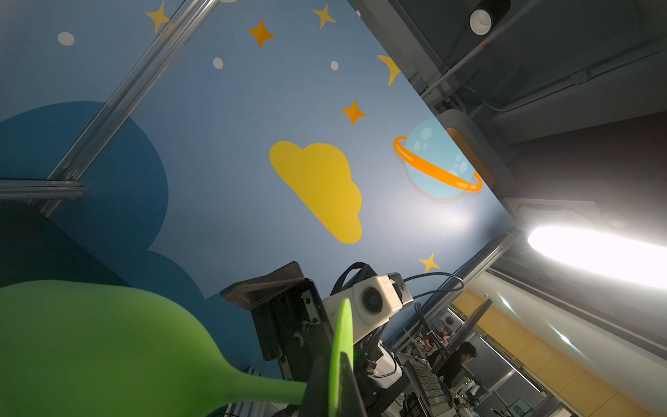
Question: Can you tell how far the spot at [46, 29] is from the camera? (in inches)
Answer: ~15.8 inches

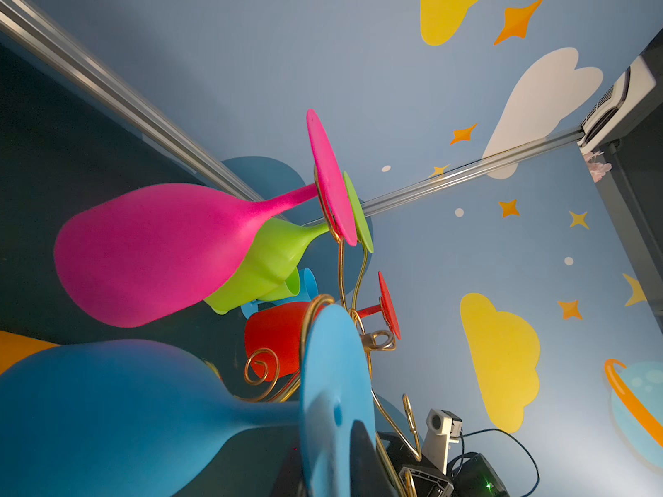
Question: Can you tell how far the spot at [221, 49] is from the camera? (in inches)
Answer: ~15.9 inches

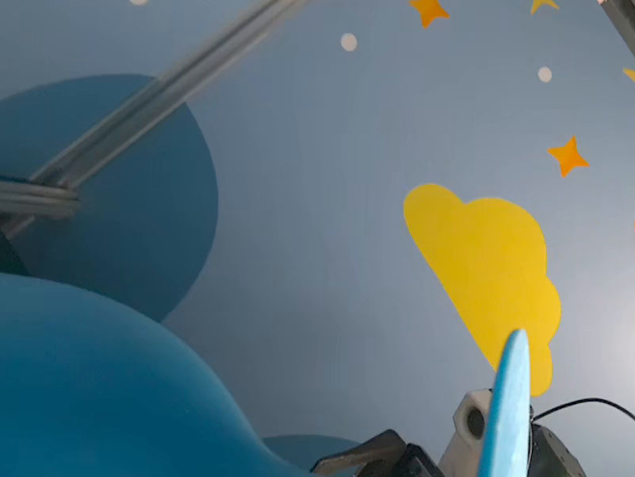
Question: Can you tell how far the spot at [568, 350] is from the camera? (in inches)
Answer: ~29.4 inches

